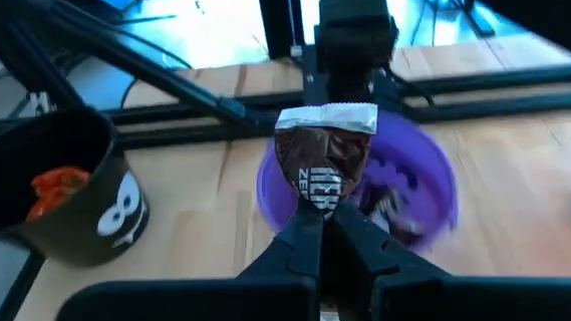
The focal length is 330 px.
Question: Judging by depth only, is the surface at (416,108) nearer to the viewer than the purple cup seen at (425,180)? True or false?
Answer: False.

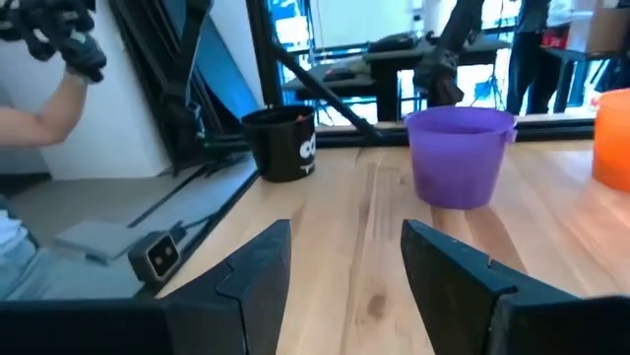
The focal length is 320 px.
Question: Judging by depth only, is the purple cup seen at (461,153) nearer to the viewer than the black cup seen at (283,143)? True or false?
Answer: True.

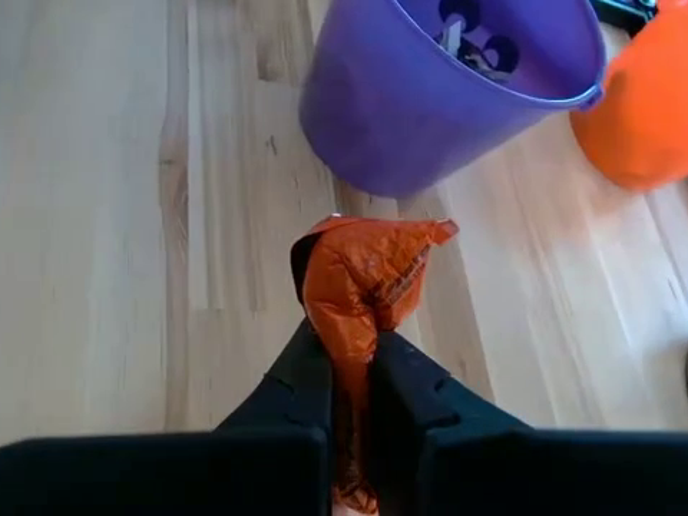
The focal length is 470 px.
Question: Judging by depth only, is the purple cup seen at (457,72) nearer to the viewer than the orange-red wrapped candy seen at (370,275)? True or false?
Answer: False.

